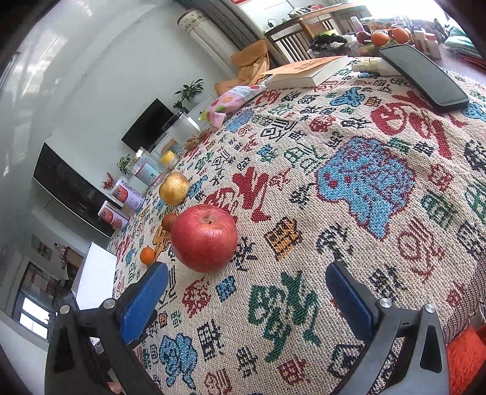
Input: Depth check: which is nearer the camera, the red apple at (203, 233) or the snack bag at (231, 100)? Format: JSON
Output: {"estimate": "red apple"}
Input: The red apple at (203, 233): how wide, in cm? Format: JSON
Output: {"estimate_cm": 6.4}
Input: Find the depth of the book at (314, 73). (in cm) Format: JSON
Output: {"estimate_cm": 28.0}
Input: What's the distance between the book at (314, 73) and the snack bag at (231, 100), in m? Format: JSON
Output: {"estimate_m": 0.256}
